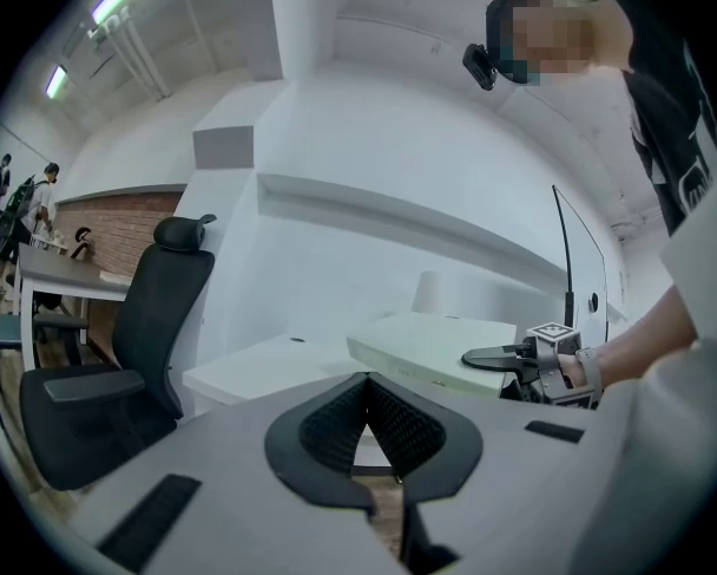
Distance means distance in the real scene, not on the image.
Quick check: how far is the spot at x=331, y=142 from the spot at x=415, y=268? No need to be exact. Answer in a sentence. The distance of the spot at x=331, y=142 from the spot at x=415, y=268 is about 84 centimetres.
How far does the spot at x=264, y=296 sit from the spot at x=208, y=354? No need to be exact. Reply in plain English. Straight-line distance, the spot at x=208, y=354 to the spot at x=264, y=296: 39 centimetres.
What distance separates the spot at x=518, y=333 from the spot at x=508, y=321? No need to be exact. Answer in a sentence. The 3D distance between the spot at x=518, y=333 and the spot at x=508, y=321 comes to 14 centimetres.
distance camera the spot at x=331, y=142
No need to be exact. Answer in a sentence. From the lens, the spot at x=331, y=142 is about 80 centimetres away.
